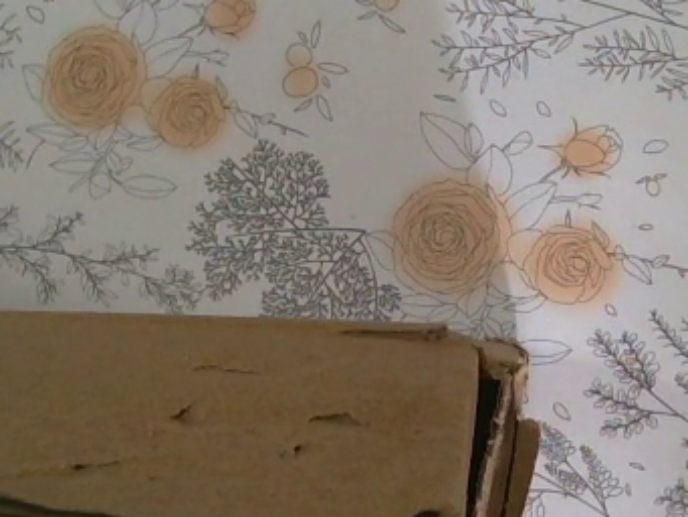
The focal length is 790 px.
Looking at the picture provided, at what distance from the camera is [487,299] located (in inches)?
10.26

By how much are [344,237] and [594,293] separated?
0.286 ft

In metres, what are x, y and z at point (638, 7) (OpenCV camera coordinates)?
(0.101, -0.086, 0.262)

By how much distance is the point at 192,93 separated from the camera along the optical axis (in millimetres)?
297

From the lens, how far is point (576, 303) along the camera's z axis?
25.3 centimetres

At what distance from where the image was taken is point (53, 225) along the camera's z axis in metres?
0.303

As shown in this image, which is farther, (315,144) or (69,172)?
(69,172)

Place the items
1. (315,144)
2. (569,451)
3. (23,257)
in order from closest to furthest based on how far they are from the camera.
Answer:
1. (569,451)
2. (315,144)
3. (23,257)

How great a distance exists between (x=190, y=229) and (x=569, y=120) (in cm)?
13.8

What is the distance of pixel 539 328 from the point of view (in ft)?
0.836

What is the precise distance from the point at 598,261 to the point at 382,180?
0.079 metres

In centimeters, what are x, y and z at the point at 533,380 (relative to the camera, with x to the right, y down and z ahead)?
(6.2, 4.0, 25.3)

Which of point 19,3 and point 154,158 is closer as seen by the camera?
point 154,158

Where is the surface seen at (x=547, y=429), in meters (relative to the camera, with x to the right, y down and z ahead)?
(0.066, 0.056, 0.250)

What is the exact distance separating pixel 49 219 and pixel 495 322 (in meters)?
0.167

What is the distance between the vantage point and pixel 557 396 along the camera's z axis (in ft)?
0.821

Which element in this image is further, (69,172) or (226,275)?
(69,172)

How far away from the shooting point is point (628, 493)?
241mm

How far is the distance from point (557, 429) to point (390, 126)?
118mm

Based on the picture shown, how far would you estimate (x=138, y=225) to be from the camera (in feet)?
0.967

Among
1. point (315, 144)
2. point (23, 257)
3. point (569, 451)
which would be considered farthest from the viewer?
point (23, 257)

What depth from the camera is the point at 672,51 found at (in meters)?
0.257

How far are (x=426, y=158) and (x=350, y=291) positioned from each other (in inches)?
2.08
